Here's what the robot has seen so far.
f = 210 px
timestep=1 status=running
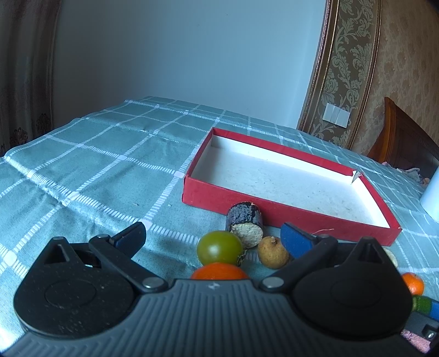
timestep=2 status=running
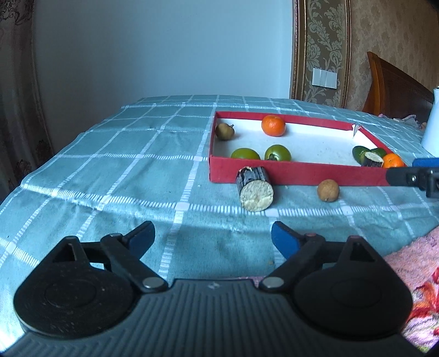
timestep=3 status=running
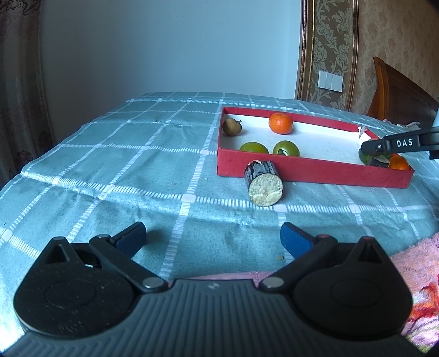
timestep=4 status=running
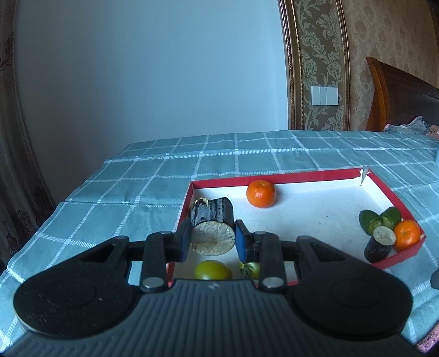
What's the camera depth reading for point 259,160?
About 18.0 inches
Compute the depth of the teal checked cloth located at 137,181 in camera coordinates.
About 16.5 inches
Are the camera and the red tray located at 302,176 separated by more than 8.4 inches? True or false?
True
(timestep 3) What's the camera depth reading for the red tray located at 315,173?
About 8.5 inches
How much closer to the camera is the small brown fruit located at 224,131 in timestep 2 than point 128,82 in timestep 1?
18.3 inches
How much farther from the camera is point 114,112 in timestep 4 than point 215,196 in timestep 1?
22.0 inches
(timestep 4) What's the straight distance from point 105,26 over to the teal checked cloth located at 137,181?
About 28.0 inches
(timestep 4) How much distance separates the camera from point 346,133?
About 22.9 inches
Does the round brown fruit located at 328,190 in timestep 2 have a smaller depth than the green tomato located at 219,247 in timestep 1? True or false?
False
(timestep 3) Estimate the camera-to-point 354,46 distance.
About 29.6 inches
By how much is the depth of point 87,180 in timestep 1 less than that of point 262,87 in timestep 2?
27.2 inches
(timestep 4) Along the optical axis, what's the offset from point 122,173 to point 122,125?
About 12.6 inches
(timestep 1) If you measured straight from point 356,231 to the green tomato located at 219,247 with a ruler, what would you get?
About 7.1 inches
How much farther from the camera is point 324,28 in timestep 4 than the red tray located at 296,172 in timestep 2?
17.8 inches
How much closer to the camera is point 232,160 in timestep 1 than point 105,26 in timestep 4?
10.3 inches
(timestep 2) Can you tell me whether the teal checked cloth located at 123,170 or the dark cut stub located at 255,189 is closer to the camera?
The dark cut stub
